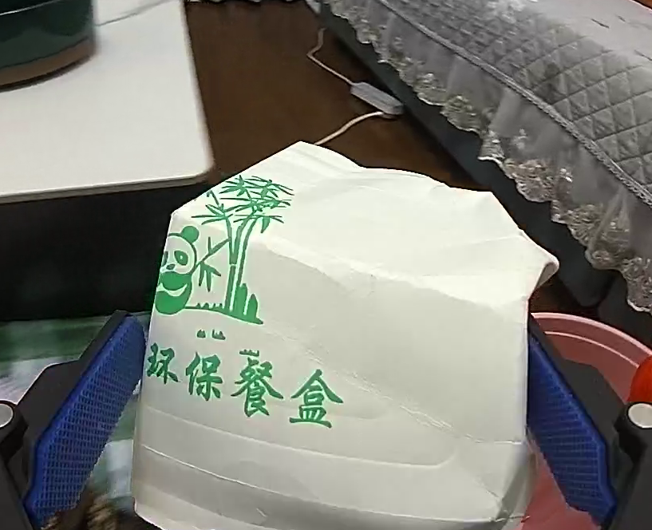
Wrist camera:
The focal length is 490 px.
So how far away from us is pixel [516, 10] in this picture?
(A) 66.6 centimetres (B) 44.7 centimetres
A
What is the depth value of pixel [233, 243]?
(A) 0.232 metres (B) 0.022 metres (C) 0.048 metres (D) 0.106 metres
D
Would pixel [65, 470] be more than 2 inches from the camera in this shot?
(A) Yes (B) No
A
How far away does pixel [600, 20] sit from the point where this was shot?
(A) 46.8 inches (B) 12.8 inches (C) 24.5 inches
C
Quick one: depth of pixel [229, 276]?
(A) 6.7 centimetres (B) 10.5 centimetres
B
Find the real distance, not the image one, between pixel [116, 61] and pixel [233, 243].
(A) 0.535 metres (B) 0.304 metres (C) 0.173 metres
B
